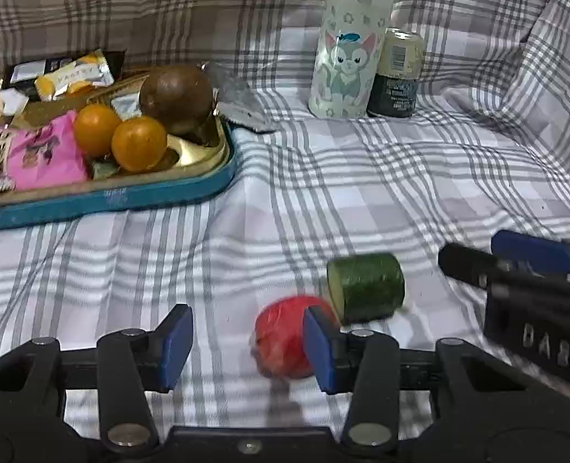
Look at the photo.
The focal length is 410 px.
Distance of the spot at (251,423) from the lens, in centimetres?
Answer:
It's about 18.3 centimetres away.
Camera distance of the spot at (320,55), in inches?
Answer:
It's about 14.8 inches away.
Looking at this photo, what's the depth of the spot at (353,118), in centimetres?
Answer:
I'd estimate 41.4 centimetres.
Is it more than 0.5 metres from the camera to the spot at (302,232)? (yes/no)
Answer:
No.
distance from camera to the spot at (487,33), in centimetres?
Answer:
It's about 39.0 centimetres away.
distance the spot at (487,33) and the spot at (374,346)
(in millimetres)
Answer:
It's about 443 millimetres.
